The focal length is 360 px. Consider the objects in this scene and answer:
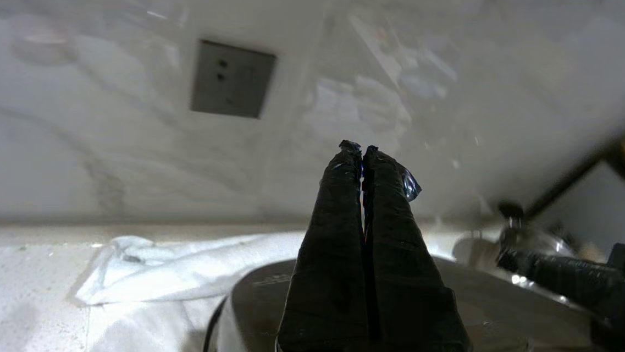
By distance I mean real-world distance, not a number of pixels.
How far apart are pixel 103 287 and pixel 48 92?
10.65 inches

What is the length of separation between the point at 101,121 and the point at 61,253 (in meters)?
0.24

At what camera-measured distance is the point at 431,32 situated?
494 mm

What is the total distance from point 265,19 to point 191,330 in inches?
17.20

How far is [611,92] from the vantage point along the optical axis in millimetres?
702

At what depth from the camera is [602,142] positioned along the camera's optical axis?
822mm

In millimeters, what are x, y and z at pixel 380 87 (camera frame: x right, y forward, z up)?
(100, 533, 129)

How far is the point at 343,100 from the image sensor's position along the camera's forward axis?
531 millimetres

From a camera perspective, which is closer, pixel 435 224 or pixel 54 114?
pixel 54 114

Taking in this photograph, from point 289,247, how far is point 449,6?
472mm

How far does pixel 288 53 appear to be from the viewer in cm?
45.8

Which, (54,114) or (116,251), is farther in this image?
(116,251)

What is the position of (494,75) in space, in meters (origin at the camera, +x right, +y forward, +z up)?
(0.293, 0.580, 0.162)

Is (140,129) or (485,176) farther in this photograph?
(485,176)

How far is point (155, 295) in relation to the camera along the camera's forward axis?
1.737 ft

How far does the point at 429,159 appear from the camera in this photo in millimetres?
680

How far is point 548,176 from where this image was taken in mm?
855

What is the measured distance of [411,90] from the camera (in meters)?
0.55

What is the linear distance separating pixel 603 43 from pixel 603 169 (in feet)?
1.26

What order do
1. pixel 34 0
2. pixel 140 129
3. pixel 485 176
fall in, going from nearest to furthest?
pixel 34 0, pixel 140 129, pixel 485 176

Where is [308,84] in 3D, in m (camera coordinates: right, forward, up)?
(-0.006, 0.497, 0.123)

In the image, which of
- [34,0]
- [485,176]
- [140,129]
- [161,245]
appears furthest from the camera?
[485,176]

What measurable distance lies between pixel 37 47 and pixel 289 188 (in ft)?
1.23
